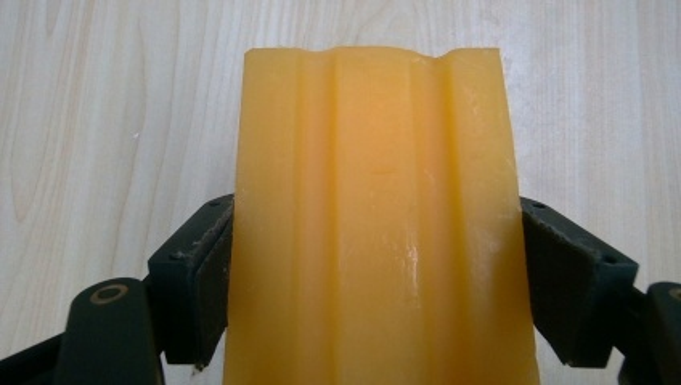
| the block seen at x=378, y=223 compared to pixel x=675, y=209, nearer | the block seen at x=378, y=223 |
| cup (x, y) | not in frame |
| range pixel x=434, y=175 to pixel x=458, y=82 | 0.023 m |
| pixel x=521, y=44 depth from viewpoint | 0.185 m |
